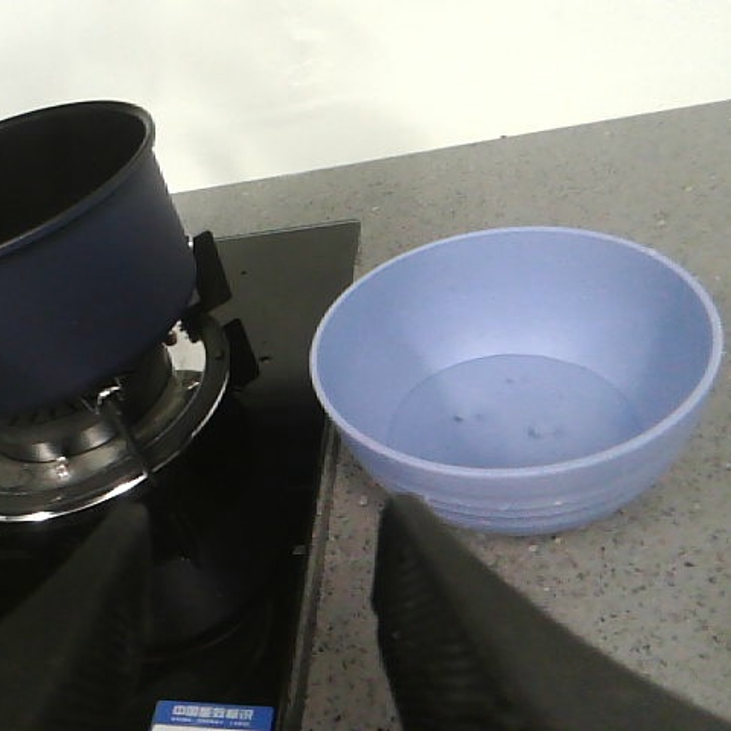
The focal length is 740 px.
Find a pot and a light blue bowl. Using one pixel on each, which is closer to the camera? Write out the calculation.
Pot: pixel (5, 270), depth ≈ 29.7 cm
Light blue bowl: pixel (515, 376), depth ≈ 35.4 cm
Comparison: 29.7 < 35.4
Answer: pot
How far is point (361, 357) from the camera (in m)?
0.342
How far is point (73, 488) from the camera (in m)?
0.374
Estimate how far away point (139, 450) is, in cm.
36.5
